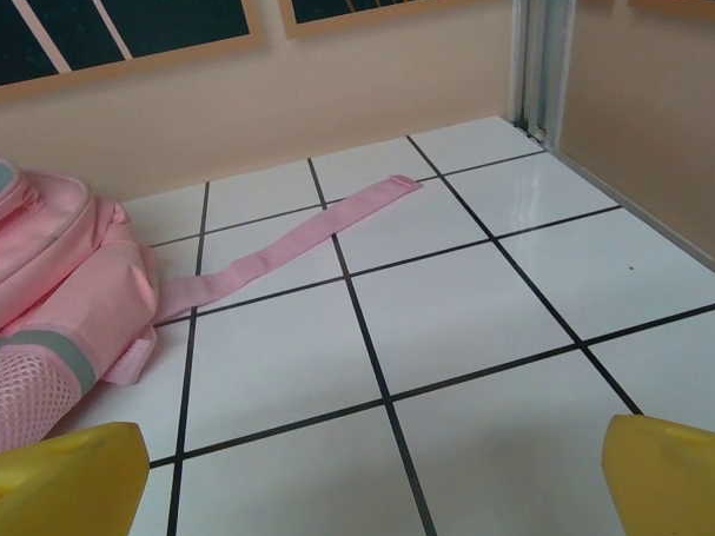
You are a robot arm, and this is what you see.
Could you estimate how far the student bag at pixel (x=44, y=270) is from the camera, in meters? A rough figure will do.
0.25
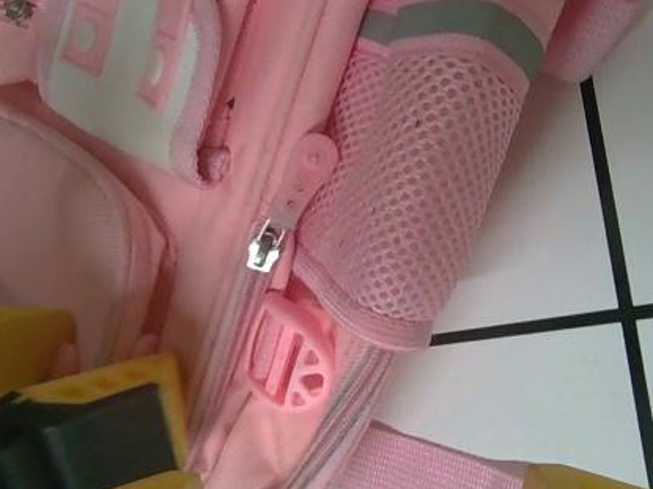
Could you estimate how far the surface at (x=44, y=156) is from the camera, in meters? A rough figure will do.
0.26
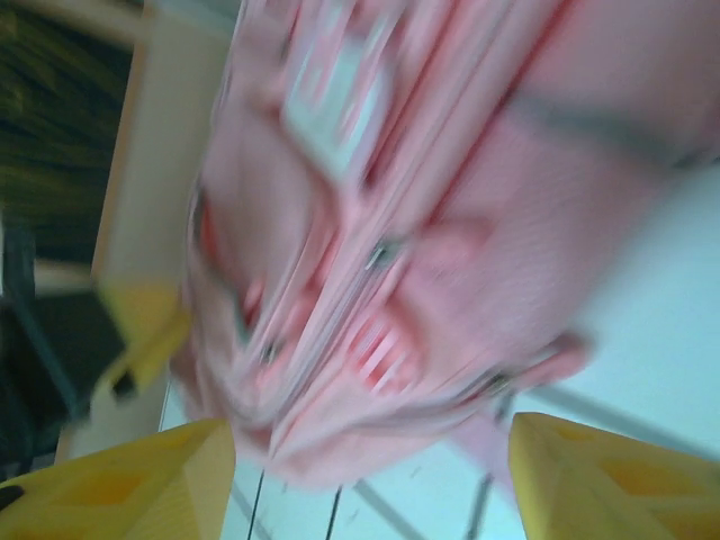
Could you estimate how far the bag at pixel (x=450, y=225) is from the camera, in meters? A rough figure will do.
0.16
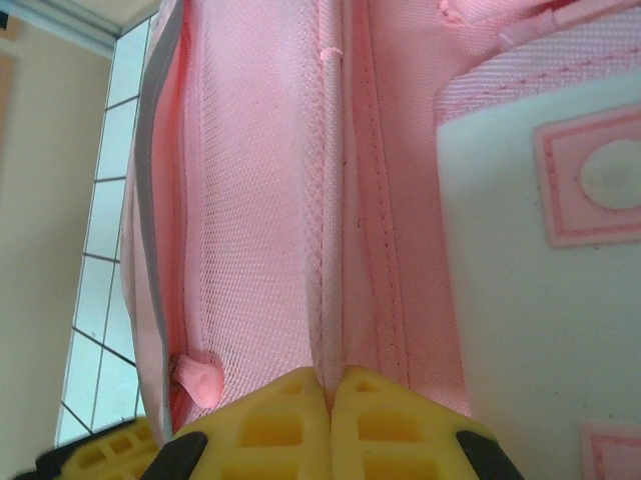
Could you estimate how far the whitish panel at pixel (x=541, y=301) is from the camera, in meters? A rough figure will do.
0.08
